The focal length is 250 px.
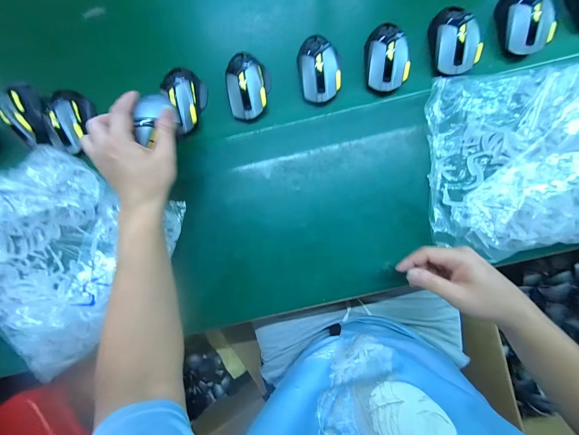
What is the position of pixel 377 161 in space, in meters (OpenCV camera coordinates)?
(0.146, -0.093, 0.407)

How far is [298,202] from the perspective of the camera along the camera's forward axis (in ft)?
1.351

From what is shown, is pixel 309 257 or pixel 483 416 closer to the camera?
pixel 483 416

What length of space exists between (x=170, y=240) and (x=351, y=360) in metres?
0.327

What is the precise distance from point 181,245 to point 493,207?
1.603 feet

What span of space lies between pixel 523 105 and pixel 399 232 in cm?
27.4

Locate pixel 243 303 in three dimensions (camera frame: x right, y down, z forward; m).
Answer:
(-0.071, 0.133, 0.381)

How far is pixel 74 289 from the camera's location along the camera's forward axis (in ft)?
1.059

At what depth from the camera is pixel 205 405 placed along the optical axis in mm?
840

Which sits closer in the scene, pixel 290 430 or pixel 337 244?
pixel 290 430

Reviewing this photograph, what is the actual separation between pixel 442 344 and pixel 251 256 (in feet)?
1.246

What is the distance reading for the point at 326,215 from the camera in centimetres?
40.8

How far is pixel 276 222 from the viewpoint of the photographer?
16.17 inches

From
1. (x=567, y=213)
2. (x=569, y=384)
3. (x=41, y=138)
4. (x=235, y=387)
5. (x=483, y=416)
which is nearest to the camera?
(x=483, y=416)

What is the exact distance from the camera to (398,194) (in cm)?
40.3

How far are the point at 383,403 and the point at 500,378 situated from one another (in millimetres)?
398

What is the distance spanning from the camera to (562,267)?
594 millimetres

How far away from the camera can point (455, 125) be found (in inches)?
15.50

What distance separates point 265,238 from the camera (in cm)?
40.7

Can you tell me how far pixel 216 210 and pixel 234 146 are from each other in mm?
115

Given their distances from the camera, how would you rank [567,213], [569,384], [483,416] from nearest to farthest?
[483,416] < [569,384] < [567,213]

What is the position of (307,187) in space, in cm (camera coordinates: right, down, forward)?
(3.1, -5.0, 41.0)

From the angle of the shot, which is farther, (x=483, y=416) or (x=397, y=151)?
(x=397, y=151)
